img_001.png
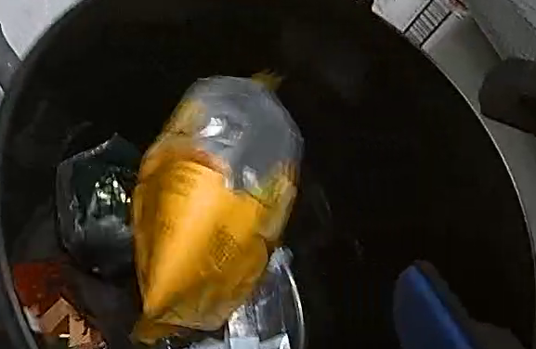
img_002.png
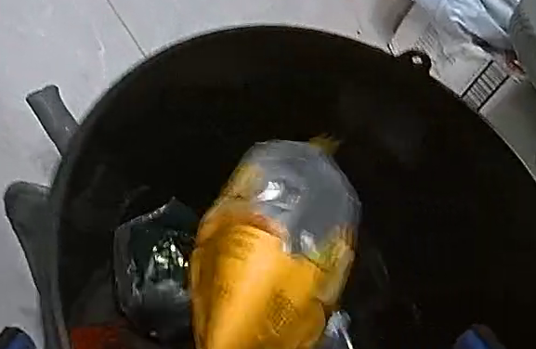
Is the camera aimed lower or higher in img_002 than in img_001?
Higher.
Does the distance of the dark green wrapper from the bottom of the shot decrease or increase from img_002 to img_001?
Increase.
